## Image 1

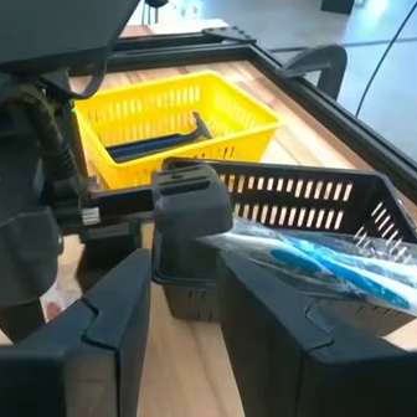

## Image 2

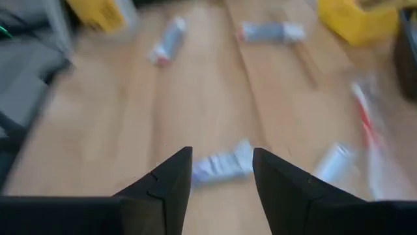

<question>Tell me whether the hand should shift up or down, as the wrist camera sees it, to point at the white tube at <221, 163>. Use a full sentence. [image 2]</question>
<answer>Aiming the end effector at the white tube at <221, 163> requires, in the camera image, a move down.</answer>
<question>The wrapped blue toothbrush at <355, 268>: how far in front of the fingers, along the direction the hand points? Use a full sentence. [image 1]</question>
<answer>Projected onto the approach axis, the distance from the fingertips to the wrapped blue toothbrush at <355, 268> comes to 8.3 cm.</answer>
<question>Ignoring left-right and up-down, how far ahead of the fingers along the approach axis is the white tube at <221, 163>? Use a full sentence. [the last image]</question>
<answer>The remaining forward travel before the fingers are even with the white tube at <221, 163> is 8.8 cm.</answer>
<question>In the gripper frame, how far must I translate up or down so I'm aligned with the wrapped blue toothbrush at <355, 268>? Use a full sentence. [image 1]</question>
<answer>Looking through the wrist camera, the vertical separation between the gripper's forward line and the wrapped blue toothbrush at <355, 268> is 5.1 cm down.</answer>
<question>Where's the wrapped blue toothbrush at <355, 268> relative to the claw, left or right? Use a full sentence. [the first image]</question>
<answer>In the photo, the wrapped blue toothbrush at <355, 268> is found to the right of the gripper.</answer>
